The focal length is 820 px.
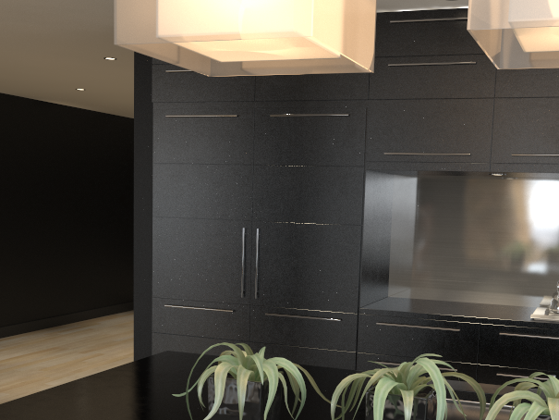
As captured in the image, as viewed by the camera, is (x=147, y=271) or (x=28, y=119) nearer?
(x=147, y=271)

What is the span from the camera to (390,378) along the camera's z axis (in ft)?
6.26

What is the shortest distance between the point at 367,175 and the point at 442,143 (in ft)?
1.58

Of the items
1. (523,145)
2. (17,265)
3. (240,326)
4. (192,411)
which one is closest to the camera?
(192,411)

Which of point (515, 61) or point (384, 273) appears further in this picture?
point (384, 273)

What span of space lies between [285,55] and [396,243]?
3.21m

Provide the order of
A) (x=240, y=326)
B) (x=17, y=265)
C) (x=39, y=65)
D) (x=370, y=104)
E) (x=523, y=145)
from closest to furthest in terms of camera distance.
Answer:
(x=523, y=145) < (x=370, y=104) < (x=240, y=326) < (x=39, y=65) < (x=17, y=265)

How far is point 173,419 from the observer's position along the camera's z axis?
2144 millimetres

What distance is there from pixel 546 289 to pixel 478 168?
3.47 ft

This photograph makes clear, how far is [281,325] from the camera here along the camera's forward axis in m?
5.04

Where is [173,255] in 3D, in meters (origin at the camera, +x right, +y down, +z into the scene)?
(-0.69, 0.30, 5.31)

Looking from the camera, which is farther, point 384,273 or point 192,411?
point 384,273

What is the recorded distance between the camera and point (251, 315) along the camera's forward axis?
5.11m

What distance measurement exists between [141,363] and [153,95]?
279cm

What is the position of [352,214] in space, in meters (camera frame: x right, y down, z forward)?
(0.43, 0.03, 4.87)

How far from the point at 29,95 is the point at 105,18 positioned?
15.2ft

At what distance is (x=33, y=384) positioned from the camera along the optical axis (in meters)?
7.04

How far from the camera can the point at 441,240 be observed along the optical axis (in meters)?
5.36

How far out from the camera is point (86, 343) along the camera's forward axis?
29.8 ft

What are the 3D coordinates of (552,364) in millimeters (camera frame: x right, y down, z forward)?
(1521, 849, 4432)

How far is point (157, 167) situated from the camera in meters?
5.35

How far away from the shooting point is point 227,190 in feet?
17.0

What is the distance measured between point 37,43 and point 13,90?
3.05 metres
